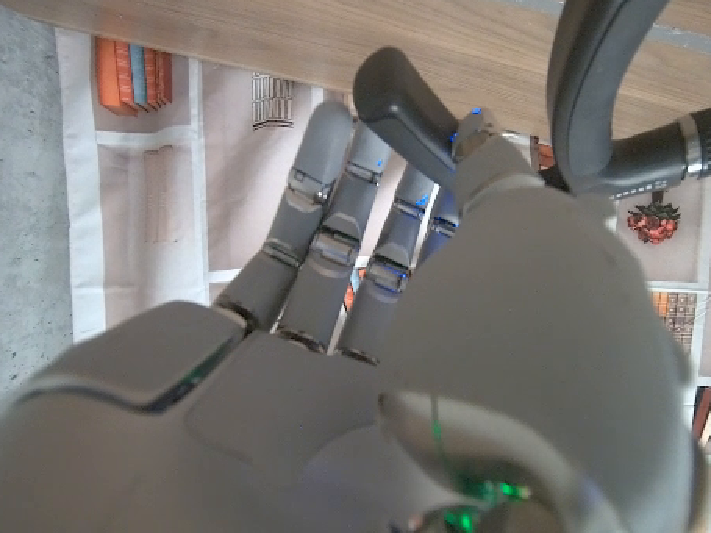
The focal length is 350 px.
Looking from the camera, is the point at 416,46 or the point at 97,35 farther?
the point at 97,35

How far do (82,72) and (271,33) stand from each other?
0.311 metres

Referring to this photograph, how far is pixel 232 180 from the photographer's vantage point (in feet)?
1.818

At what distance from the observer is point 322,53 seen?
0.439m

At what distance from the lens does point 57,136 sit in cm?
59.1

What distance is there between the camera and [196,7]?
0.398 metres

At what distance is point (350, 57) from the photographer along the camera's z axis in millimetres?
433

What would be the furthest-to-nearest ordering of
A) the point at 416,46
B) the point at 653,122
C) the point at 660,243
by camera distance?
the point at 660,243
the point at 653,122
the point at 416,46

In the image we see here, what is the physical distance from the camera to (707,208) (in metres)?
0.564

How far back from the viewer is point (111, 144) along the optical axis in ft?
1.832

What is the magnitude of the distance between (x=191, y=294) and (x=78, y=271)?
0.163 m

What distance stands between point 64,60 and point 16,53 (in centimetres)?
5.0

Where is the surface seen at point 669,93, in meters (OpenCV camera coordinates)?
(0.349, -0.178, 0.362)

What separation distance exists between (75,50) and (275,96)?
0.276 m

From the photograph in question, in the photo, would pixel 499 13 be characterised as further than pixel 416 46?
No

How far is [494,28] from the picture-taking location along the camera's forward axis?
32.7 cm

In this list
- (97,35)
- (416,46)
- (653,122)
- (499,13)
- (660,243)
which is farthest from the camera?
(660,243)

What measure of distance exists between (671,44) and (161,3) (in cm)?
51.3

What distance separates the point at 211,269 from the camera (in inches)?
22.17

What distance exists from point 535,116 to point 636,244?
29.4 cm

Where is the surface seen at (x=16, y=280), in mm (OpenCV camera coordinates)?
(-498, 20, 559)

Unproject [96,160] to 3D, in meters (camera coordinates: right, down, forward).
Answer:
(-0.381, -0.145, 0.554)

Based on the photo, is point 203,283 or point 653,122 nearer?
point 653,122
